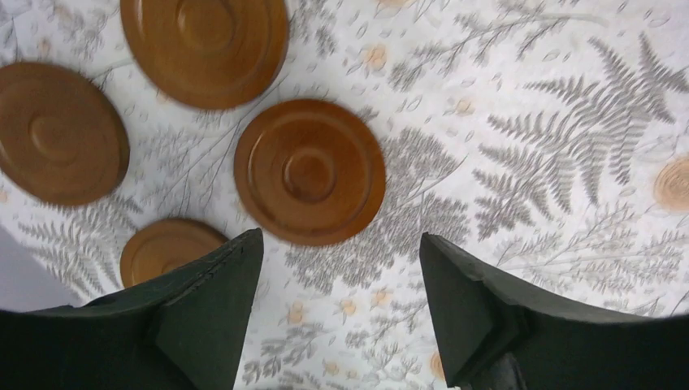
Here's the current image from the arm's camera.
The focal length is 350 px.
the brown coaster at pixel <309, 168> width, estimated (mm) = 108
